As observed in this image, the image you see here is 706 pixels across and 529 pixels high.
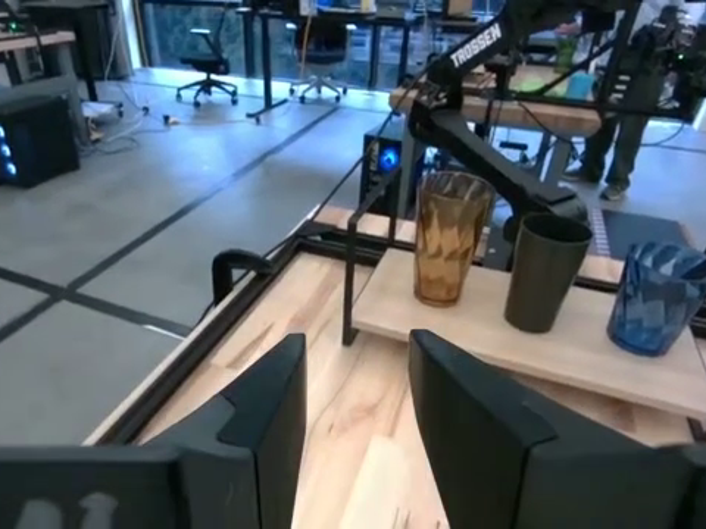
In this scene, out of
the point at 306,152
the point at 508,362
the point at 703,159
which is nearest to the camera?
the point at 508,362

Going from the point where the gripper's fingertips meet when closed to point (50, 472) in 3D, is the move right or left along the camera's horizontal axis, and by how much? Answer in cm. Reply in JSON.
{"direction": "left", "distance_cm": 2.3}

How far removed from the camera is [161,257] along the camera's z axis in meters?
2.383

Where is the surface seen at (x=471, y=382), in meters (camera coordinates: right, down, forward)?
(0.019, 0.019, 0.079)

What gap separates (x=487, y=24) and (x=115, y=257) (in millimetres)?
2209

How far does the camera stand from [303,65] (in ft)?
16.253

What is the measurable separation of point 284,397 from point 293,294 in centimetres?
65.3

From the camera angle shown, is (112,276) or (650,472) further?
(112,276)

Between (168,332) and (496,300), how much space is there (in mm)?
1570

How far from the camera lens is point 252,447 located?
57mm

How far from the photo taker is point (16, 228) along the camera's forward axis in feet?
8.364

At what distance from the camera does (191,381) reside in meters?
0.551

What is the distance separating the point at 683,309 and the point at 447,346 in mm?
570

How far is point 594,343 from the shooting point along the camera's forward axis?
595 millimetres

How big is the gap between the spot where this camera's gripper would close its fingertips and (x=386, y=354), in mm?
521

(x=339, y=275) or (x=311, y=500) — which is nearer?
(x=311, y=500)

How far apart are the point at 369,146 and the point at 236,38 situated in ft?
11.525

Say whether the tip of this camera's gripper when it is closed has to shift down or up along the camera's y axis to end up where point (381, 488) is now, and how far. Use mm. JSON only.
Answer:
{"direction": "down", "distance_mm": 194}

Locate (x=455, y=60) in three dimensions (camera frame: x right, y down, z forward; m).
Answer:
(0.152, -0.306, 0.732)

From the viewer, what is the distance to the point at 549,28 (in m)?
0.629

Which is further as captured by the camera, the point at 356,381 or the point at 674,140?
the point at 674,140

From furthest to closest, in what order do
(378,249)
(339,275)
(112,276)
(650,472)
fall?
(112,276) → (378,249) → (339,275) → (650,472)

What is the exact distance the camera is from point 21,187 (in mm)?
3008

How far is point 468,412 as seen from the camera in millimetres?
75

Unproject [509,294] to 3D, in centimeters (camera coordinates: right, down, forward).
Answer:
(19.5, 3.8, 61.5)

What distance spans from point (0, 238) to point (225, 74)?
348.9 centimetres

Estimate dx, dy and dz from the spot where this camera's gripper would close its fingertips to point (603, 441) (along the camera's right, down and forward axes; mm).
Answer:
(31, 2, -48)
